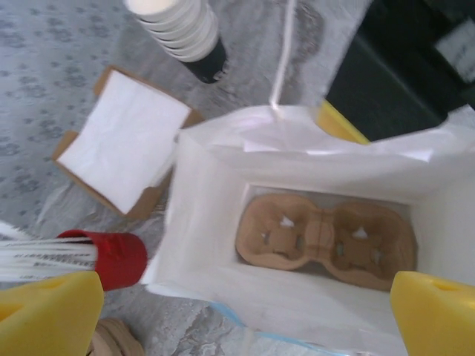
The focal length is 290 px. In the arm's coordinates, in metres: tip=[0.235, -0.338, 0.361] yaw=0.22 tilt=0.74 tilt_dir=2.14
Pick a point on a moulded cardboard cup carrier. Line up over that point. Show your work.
Moulded cardboard cup carrier: pixel (323, 240)
Going straight down, the gripper lands at: (316, 258)
Error right in the image ≈ 0.009 m
Error up in the image ≈ 0.023 m
Image right, in the arm's axes = (cos(yaw), sin(yaw)) = (cos(0.22), sin(0.22)) = (0.976, 0.218)
Image up, in the arm's axes = (-sin(yaw), cos(yaw)) = (-0.218, 0.976)
Move = error right × image right + error up × image up = 0.009 × (0.976, 0.218) + 0.023 × (-0.218, 0.976) = (0.004, 0.024) m
New position = tip + move = (0.235, -0.338) + (0.004, 0.024) = (0.239, -0.314) m
Distance to move = √(0.004² + 0.024²) = 0.024 m
Lined up before moving (within 0.02 m)? 0.024 ≥ 0.02, so no
